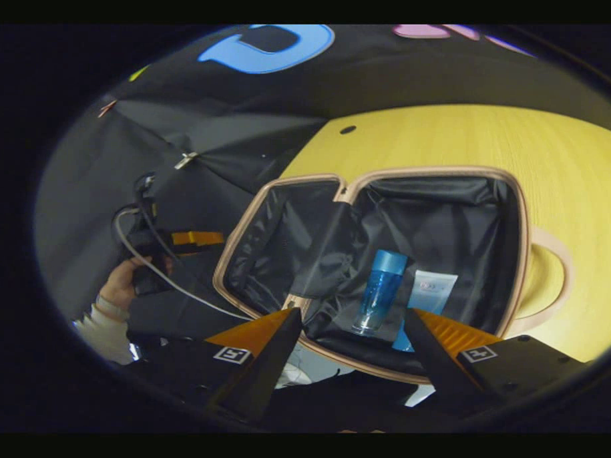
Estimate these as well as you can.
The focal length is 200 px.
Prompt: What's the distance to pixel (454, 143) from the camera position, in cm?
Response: 27.0 centimetres

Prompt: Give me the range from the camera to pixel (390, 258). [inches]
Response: 9.3 inches

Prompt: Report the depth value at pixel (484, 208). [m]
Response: 0.180 metres

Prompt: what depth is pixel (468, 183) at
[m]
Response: 0.182 metres

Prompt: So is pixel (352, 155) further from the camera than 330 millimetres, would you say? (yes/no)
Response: Yes

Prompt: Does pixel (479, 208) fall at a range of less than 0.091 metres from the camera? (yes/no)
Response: No

